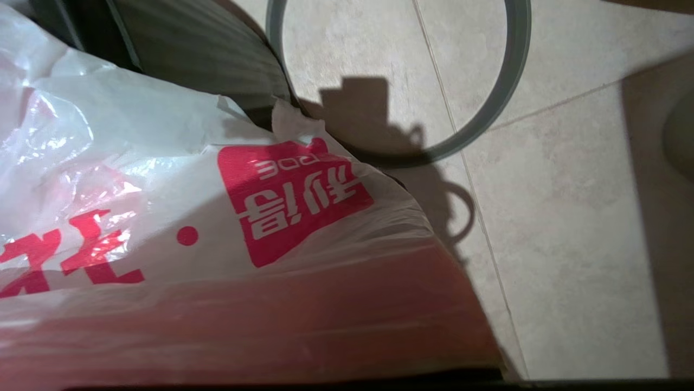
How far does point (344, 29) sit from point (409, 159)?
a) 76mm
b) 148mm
b
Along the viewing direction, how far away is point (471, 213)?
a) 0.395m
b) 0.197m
a
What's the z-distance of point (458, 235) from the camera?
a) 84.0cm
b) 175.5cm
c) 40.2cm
c
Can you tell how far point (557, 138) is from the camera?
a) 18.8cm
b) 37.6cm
b
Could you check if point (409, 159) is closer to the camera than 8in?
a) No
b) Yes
a
